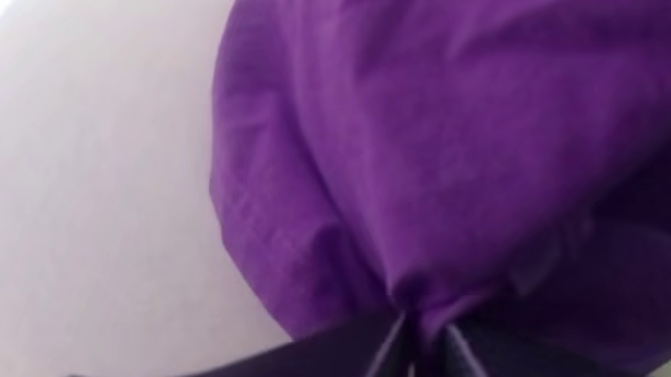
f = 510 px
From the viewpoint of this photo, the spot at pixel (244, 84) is 14.8 cm away.
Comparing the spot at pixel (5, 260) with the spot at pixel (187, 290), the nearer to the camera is the spot at pixel (187, 290).
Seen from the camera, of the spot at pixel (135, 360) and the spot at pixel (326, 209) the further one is the spot at pixel (135, 360).
